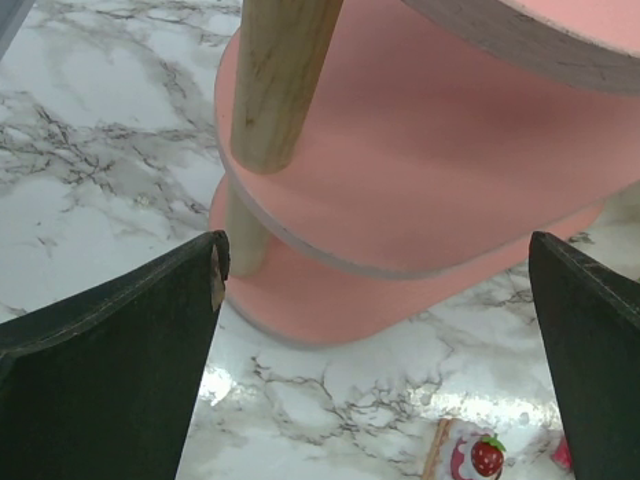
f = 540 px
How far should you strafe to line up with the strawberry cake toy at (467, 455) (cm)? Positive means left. -5.2
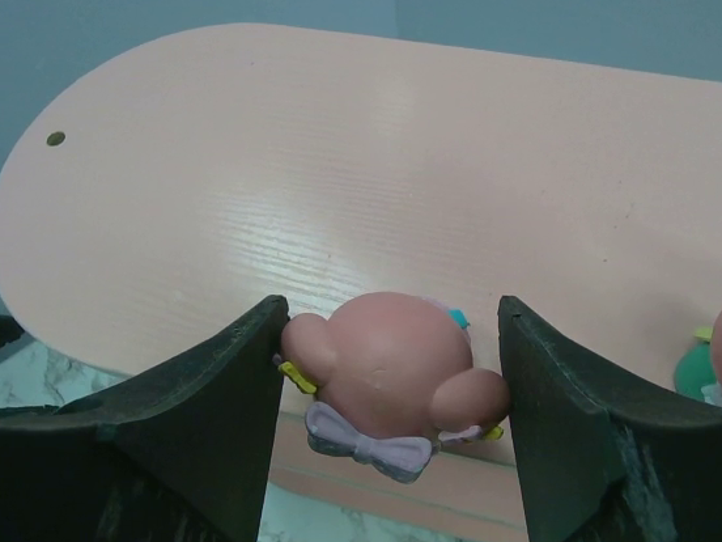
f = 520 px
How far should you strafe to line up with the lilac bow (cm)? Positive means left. -0.3
